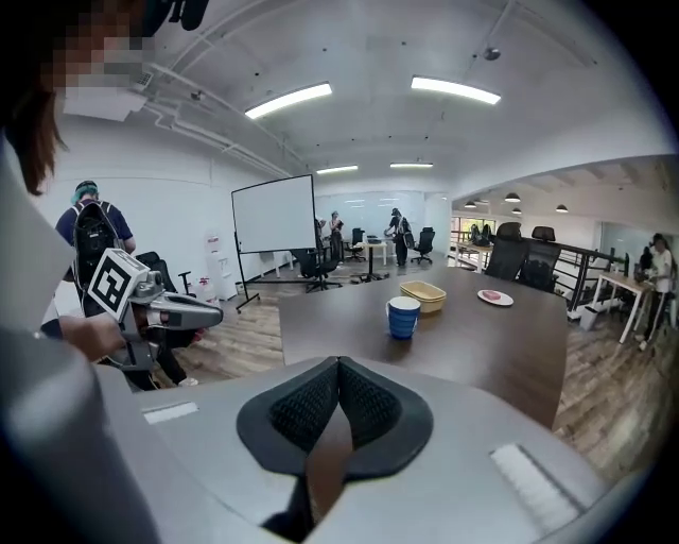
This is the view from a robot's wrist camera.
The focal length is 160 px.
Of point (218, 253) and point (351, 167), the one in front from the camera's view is point (218, 253).
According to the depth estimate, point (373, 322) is 1.6 ft from the camera.
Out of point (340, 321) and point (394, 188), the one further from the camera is point (394, 188).
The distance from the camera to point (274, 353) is 4.6 ft.
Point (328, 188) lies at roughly 18.6 ft from the camera.
